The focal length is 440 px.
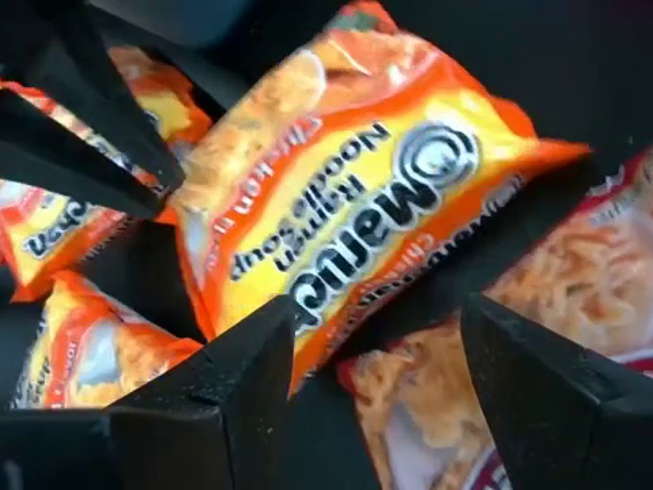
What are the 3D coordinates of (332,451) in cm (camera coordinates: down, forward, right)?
(7.6, 16.4, 0.2)

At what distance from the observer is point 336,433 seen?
164 mm

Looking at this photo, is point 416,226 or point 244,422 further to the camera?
point 416,226

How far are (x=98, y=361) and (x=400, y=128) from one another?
160 mm

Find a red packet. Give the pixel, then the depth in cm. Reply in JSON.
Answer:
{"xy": [622, 272], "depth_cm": 9.6}

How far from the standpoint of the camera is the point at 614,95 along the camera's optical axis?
0.13 m

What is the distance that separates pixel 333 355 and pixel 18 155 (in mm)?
126

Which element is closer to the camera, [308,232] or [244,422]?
[244,422]

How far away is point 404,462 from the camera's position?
0.389ft

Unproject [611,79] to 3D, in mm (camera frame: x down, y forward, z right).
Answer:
(-51, 133, 89)

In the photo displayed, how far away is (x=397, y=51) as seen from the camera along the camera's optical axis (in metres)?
0.15

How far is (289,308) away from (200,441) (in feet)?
0.15

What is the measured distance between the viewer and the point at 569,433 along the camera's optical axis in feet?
0.21

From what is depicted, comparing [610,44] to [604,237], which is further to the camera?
[610,44]

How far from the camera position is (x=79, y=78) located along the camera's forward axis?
0.14 m

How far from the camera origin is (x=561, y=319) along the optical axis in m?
0.10

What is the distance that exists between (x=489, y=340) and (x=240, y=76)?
20.2 cm

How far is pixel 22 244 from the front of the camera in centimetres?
24.0
